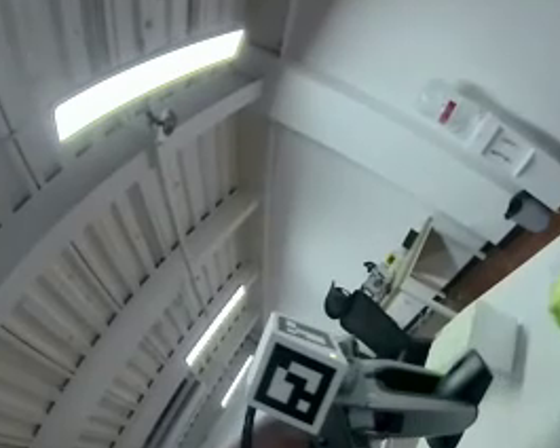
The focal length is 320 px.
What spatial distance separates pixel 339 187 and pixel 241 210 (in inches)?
52.79

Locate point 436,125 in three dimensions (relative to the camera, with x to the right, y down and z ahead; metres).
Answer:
(1.207, -0.869, 2.456)

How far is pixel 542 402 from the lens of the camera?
21.4 centimetres

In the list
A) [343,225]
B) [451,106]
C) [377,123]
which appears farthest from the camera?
[343,225]

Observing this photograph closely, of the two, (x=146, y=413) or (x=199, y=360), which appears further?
(x=199, y=360)

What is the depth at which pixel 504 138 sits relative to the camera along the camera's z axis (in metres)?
1.878

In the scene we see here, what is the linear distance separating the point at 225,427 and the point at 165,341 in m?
1.600

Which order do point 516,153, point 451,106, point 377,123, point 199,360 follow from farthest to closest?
1. point 199,360
2. point 377,123
3. point 451,106
4. point 516,153

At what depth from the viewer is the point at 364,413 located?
0.690 ft

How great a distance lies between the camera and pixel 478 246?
2812 mm

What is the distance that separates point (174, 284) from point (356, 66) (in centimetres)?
280.0

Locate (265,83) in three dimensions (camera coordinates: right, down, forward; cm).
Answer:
(-19.0, -132.2, 318.5)

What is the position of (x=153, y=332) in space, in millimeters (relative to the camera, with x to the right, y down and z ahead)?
(-1694, 1301, 4174)

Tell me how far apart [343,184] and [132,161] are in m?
2.009

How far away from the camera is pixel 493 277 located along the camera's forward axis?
91.69 inches

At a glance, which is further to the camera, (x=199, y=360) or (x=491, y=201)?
(x=199, y=360)

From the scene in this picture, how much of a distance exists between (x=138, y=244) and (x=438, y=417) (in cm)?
355.8

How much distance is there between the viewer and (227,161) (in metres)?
4.074

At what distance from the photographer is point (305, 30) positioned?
2.775 meters

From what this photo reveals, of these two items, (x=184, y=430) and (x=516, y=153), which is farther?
(x=184, y=430)

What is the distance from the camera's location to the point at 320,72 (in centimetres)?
290.4

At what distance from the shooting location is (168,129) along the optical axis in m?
2.173

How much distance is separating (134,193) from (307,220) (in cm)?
194.3
